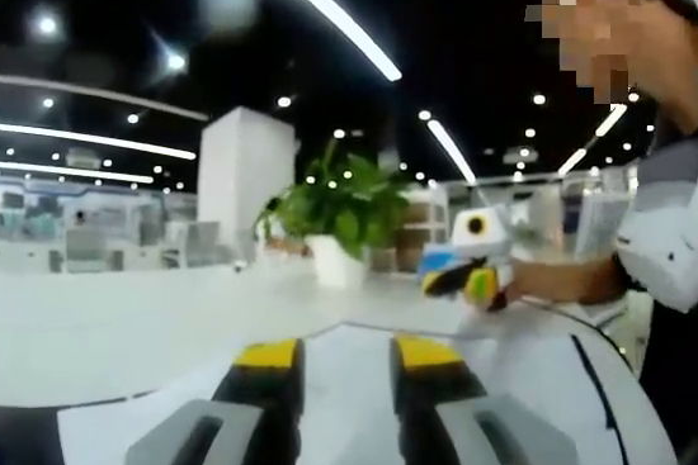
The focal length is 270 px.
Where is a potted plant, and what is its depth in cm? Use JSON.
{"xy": [348, 205], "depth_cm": 58.4}
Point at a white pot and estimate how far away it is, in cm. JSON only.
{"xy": [339, 270], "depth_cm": 64.7}
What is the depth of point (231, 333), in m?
0.323
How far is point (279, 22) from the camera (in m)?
2.064
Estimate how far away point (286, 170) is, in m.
3.827
